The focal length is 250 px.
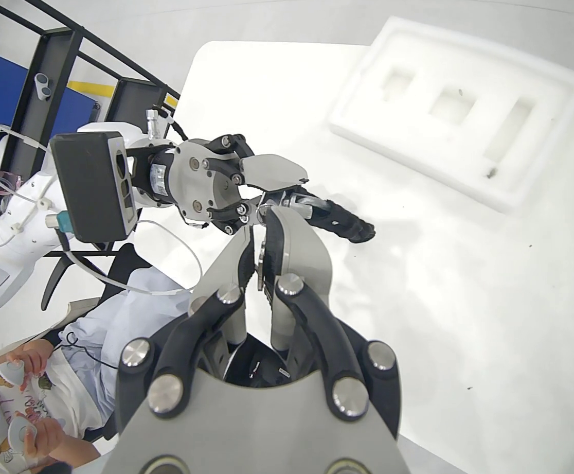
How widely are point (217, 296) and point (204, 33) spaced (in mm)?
1857

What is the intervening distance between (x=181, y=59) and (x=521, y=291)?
1900mm

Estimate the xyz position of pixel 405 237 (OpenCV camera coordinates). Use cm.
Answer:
(19.1, 0.2, 41.1)

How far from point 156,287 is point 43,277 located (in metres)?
2.266

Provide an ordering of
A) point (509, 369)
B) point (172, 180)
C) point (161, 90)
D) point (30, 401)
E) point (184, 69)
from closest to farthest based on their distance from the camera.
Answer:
point (172, 180) → point (509, 369) → point (30, 401) → point (161, 90) → point (184, 69)

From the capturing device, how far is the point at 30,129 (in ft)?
2.316

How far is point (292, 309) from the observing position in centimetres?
8.3

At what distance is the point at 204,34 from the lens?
1.364 m

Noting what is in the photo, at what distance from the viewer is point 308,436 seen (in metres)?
0.053

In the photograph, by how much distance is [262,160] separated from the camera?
0.602 feet

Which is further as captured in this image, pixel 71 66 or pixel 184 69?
pixel 184 69

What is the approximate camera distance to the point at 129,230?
164mm

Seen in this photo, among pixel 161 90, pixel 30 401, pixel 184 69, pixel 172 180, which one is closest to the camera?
pixel 172 180

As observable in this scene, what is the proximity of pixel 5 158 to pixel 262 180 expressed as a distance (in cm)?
121.4

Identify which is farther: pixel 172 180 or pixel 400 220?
pixel 400 220

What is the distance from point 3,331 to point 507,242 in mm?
3904

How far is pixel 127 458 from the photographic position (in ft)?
0.150

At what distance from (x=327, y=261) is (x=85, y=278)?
2227mm

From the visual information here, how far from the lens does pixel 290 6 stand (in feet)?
3.779

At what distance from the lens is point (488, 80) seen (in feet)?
1.128

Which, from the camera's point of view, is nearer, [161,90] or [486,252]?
[486,252]

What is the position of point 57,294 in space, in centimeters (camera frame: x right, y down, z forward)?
(-188.7, 48.2, 181.7)

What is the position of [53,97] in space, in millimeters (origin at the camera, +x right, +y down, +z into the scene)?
(-707, -422, 633)
